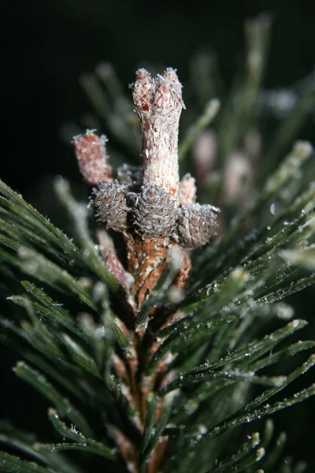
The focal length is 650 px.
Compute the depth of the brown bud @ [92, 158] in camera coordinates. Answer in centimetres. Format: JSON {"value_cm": 12.4}
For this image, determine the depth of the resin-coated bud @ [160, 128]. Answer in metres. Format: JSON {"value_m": 0.110}
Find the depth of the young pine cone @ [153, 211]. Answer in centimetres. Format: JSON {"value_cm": 11.0}
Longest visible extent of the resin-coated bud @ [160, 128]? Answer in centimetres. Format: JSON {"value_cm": 2.1}
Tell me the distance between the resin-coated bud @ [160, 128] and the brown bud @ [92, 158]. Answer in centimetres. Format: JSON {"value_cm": 1.9}
